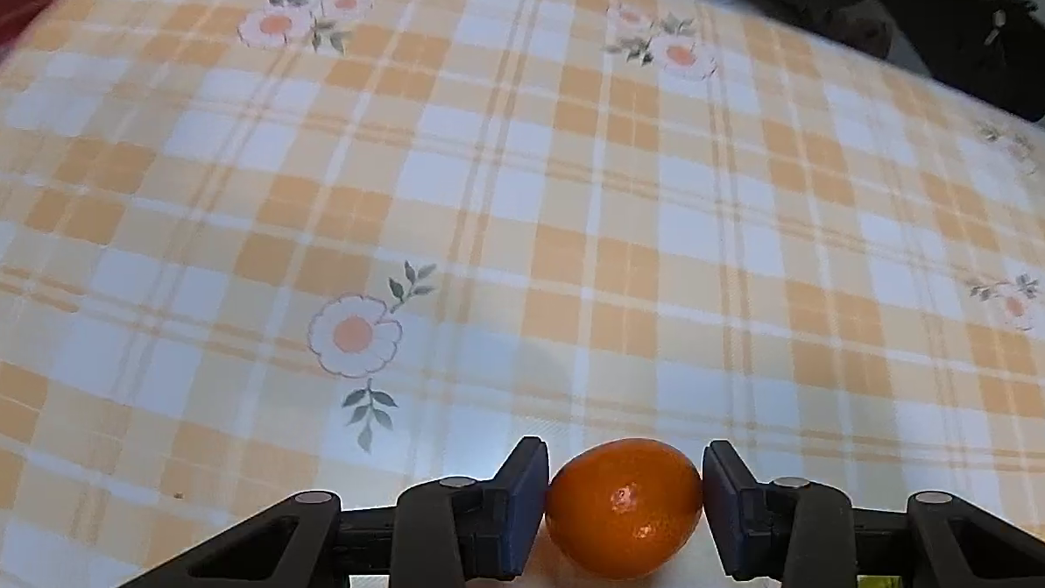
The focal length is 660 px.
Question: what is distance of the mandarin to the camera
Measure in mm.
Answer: 145 mm

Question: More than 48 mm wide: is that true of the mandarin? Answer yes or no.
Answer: no

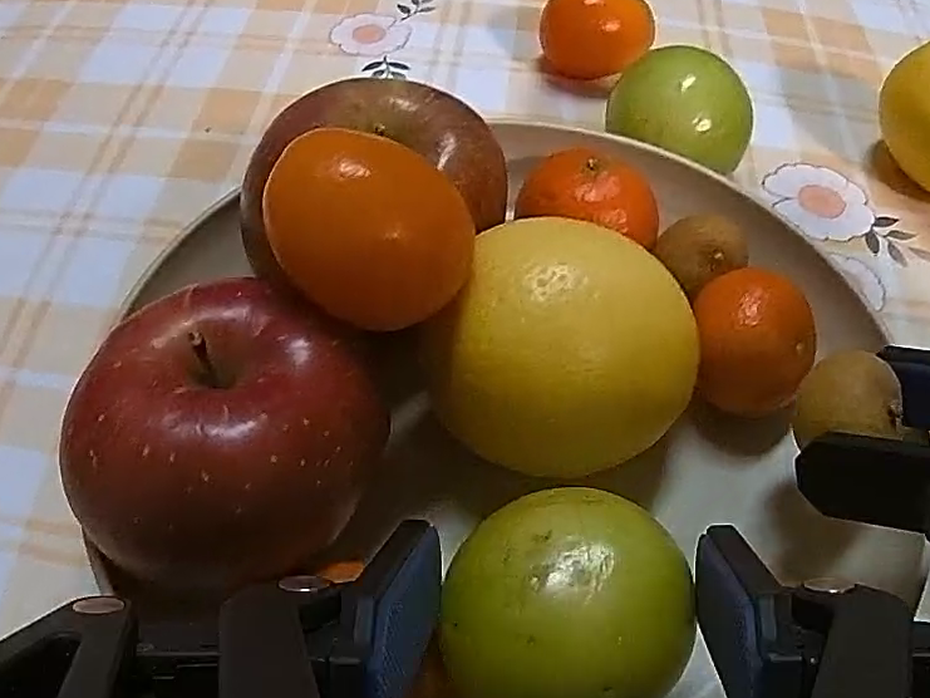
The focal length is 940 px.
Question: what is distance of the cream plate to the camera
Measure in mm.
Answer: 227 mm

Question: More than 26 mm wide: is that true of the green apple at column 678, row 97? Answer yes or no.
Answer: yes

